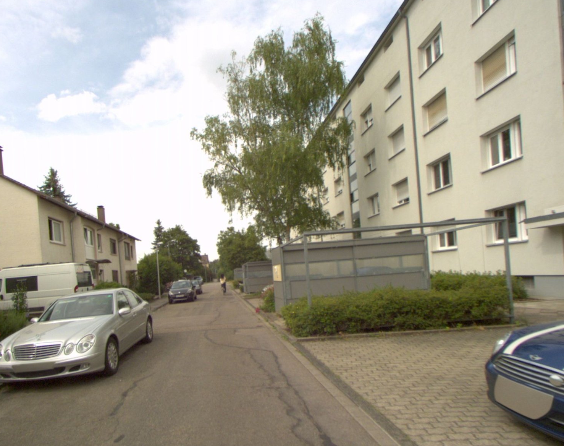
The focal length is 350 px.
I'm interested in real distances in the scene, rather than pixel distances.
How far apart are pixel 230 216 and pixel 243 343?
664 inches

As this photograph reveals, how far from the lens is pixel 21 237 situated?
1585cm

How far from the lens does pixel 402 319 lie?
317 inches

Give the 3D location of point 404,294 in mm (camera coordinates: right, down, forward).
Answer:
(2929, 1813, 9103)

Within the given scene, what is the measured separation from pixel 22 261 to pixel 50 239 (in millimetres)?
3560

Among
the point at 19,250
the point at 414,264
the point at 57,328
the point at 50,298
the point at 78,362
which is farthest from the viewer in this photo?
the point at 19,250

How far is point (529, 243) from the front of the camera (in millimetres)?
13049

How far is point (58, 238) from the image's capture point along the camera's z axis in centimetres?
1858

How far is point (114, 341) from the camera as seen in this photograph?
5.38 meters

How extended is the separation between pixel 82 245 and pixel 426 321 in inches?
769

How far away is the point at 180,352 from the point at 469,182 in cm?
1355

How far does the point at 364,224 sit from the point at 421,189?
6.97 metres

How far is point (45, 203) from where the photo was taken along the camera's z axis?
56.3 feet

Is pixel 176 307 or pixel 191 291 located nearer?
pixel 176 307

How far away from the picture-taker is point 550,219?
11592mm

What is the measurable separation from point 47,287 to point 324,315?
12416 millimetres

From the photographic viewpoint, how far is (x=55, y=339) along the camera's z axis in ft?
15.5

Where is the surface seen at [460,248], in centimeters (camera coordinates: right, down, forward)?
(726, 124, 1625)

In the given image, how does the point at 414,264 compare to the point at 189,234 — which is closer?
the point at 414,264

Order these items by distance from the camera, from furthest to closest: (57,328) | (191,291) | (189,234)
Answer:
(189,234) > (191,291) > (57,328)

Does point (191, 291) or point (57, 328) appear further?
point (191, 291)

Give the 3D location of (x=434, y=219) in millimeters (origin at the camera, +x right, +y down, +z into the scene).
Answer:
(6821, 30, 17989)

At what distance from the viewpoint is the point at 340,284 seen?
11.0 meters
